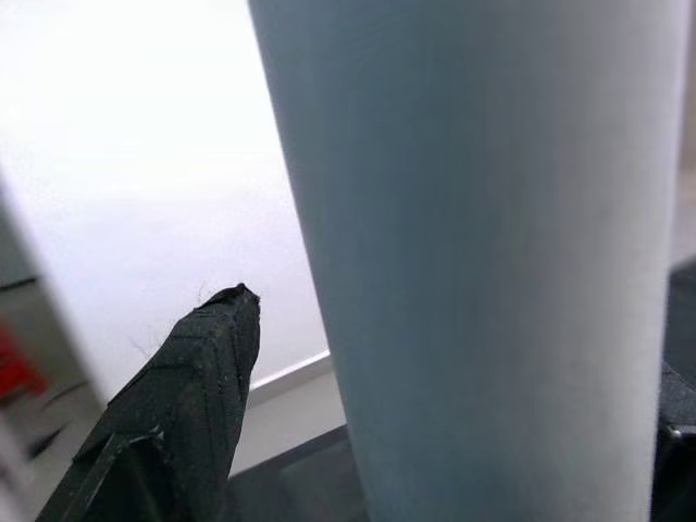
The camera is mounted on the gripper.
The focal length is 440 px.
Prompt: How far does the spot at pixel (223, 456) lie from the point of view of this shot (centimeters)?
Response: 7.6

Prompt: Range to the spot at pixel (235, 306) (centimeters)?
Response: 9.3

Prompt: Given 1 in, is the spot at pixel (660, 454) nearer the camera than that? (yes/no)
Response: No.

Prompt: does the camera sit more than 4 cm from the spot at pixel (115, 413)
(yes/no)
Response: Yes.

